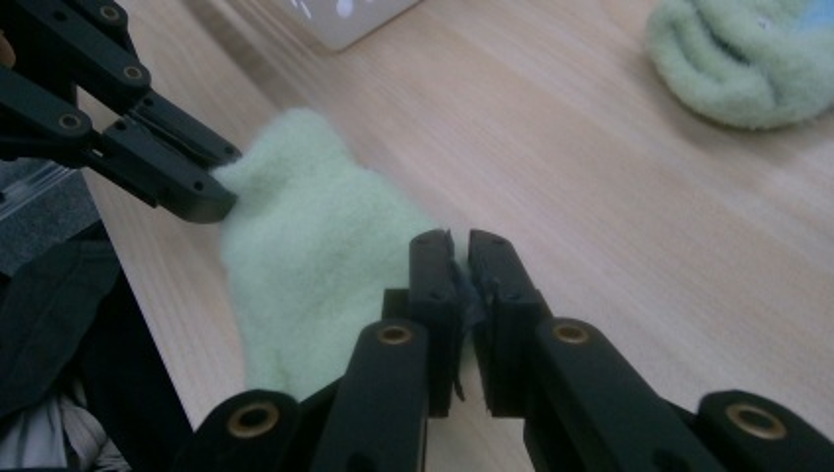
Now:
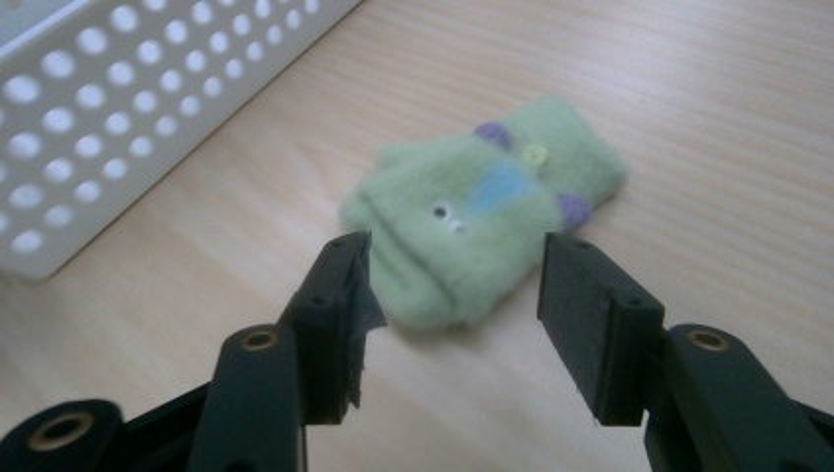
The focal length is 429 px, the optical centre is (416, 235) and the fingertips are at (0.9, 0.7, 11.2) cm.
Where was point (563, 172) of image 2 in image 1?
out of view
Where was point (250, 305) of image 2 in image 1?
[530, 94]
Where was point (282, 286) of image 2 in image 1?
[562, 84]
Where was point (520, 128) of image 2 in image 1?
out of view
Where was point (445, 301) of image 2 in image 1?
[769, 95]
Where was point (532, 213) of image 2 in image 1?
out of view
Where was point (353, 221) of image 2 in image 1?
[669, 18]
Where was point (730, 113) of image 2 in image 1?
out of view
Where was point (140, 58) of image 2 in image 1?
out of view
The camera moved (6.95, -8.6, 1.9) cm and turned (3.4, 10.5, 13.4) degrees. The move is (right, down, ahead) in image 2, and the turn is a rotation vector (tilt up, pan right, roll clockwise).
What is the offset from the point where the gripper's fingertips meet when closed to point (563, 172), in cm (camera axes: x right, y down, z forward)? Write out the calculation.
Match in image 1: out of view, so can't triangulate
Depth ≈ 16.9 cm
Right of the camera = (x - centre x) * depth / focal length = (563 - 416) * 16.9 / 429 = 5.8 cm
Down from the camera = (y - centre y) * depth / focal length = (172 - 235) * 16.9 / 429 = -2.5 cm
Offset = (right, down, depth) - fingertips = (5.8, -2.5, 16.9) - (0.9, 0.7, 11.2) = (4.9, -3.2, 5.7) cm
Would the fingertips close on that exact spot? no
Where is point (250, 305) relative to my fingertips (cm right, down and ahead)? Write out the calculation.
Match in image 1: (530, 94)
Lens distortion: small
Corrected for the turn = (530, 94) rotated by (-3.4, -10.5, -13.4) degrees = (417, 112)
Parallax in y = 112 - 305 = -193 px
Pixels from centre = 112 - 235 = -123 px
Depth = (focal length * move down - pixels from centre * move ahead) / parallax = (429 * (-8.6) - (-123) * 1.9) / (-193) = (-3689.4 - (-233.7)) / (-193) = -3455.7 / (-193) = 17.9 cm
Right of the camera = (x - centre x) * depth / focal length = (250 - 416) * 17.9 / 429 = -6.9 cm
Down from the camera = (y - centre y) * depth / focal length = (305 - 235) * 17.9 / 429 = 2.9 cm
Offset = (right, down, depth) - fingertips = (-6.9, 2.9, 17.9) - (0.9, 0.7, 11.2) = (-7.8, 2.2, 6.7) cm
Would the fingertips close on that exact spot? no
